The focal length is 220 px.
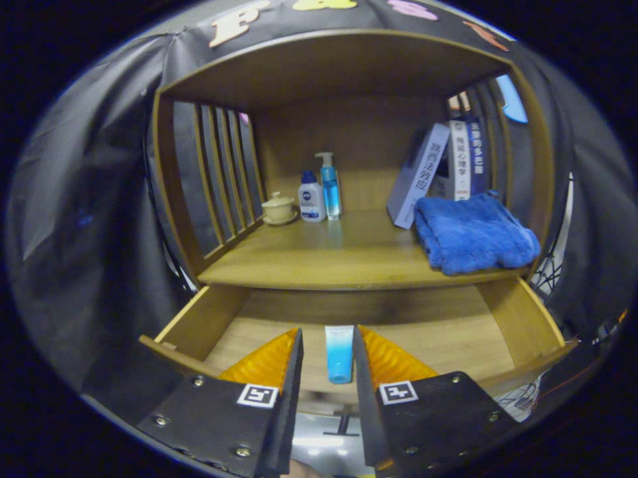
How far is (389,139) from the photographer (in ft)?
1.62

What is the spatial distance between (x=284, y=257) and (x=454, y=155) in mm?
389

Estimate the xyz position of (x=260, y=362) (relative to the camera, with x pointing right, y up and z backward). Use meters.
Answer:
(-0.031, -0.071, -0.090)

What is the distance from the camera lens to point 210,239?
2.249 feet

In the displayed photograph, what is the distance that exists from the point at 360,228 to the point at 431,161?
21.8 centimetres

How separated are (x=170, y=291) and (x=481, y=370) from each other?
88.6cm

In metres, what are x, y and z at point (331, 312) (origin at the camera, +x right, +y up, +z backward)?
(0.022, -0.152, -0.371)

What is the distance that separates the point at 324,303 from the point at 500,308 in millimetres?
330

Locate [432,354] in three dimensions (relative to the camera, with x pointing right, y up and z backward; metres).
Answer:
(0.163, -0.192, -0.241)

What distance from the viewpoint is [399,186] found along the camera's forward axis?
492mm

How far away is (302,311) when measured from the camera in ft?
1.26

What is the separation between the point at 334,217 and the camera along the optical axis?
1.778 ft

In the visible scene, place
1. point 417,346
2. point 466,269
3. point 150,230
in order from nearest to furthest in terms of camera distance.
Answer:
1. point 466,269
2. point 417,346
3. point 150,230

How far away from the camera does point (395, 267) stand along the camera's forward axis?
28.9cm

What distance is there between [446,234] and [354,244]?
16.8cm

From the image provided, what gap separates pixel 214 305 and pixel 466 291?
0.48 meters

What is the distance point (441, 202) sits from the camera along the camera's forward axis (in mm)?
332

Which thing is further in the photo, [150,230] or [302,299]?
[150,230]

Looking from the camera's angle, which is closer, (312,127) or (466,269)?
(466,269)

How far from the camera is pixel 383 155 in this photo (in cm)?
51.8

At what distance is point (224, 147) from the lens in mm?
421

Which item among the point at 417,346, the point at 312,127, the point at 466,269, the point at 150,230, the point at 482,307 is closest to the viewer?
the point at 466,269
